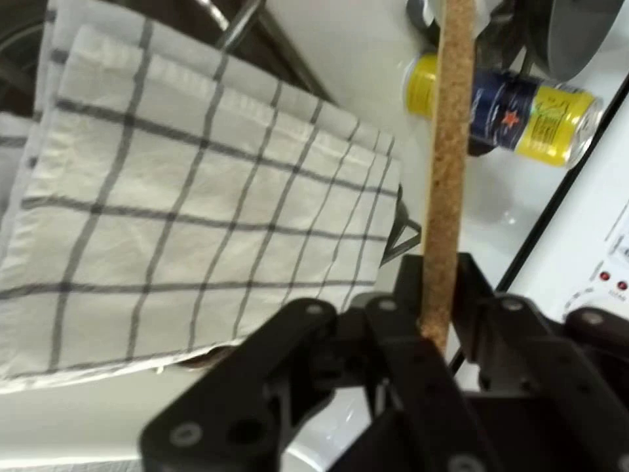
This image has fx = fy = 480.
### Give a pixel on any towel, and its distance along the optical axis in millimetres. Write None for anything that's not in the picture.
column 183, row 210, 232 mm

### Find the board. Give the pixel, then the depth in millimetres. Write None for anything that's not in the picture.
column 449, row 132, 143 mm

